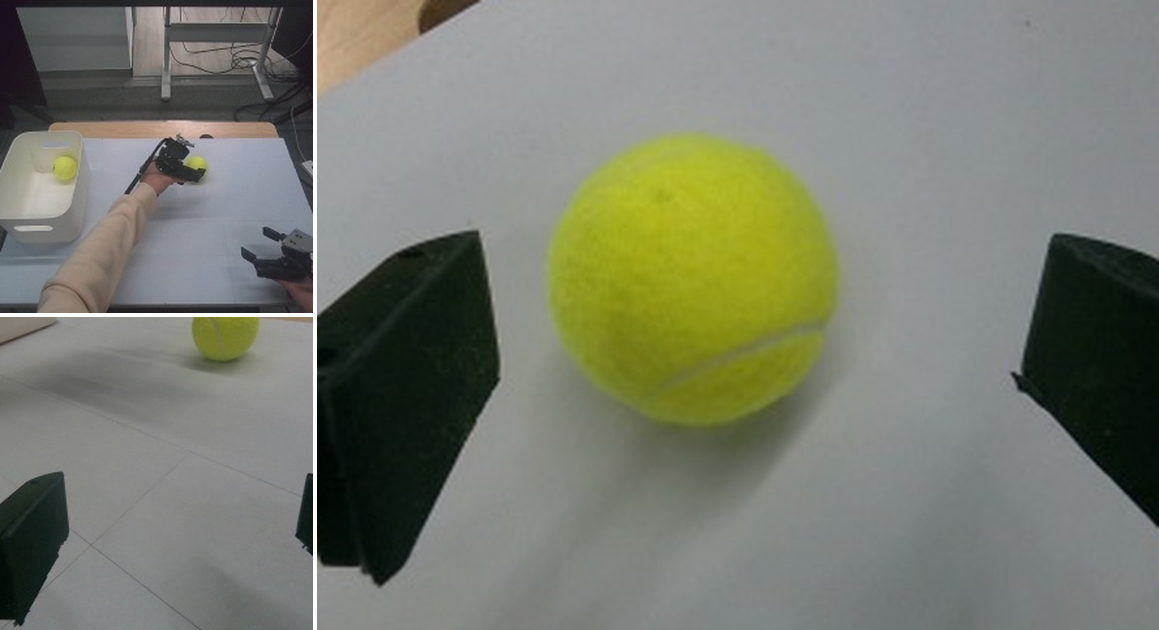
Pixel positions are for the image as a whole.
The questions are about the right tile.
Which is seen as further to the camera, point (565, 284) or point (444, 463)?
point (565, 284)

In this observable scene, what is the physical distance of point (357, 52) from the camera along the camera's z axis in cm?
24.8

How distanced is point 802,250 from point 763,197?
0.014 metres

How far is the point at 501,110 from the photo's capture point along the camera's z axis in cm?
21.2

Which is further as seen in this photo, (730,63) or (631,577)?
(730,63)

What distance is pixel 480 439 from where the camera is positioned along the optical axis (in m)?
0.163

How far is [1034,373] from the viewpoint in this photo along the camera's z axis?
0.325ft

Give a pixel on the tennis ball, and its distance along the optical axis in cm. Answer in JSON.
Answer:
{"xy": [691, 277], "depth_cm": 12.5}

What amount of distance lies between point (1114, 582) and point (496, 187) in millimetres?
203

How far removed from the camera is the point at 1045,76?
251 mm

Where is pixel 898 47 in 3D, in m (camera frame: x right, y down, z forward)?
(0.061, -0.102, 0.249)

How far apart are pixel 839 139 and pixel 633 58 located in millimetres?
77

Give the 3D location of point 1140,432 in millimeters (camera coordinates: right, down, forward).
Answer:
(49, 14, 80)

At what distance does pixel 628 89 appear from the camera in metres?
0.223

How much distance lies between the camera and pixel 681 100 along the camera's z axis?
0.223 meters

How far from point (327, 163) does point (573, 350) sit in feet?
0.386

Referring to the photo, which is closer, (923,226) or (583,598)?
(583,598)

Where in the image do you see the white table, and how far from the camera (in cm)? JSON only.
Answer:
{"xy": [1045, 100], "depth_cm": 24.4}

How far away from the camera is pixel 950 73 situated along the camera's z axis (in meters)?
0.245
